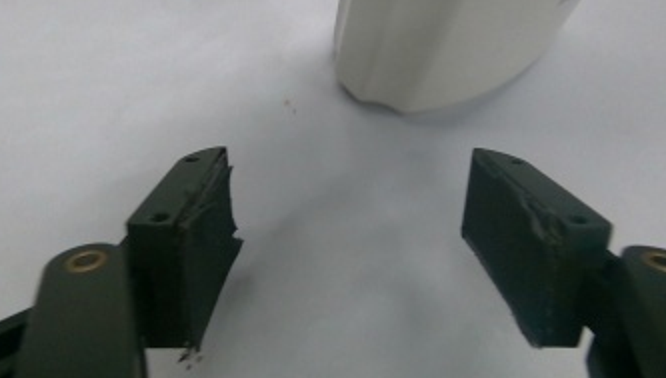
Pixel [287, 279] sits 12 cm from the camera.
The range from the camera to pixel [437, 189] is 14 cm.
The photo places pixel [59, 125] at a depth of 13 cm.
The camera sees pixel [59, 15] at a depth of 15 cm.
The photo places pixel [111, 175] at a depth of 13 cm.
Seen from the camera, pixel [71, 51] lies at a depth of 15 cm.
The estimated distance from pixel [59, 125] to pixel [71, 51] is 3 cm.
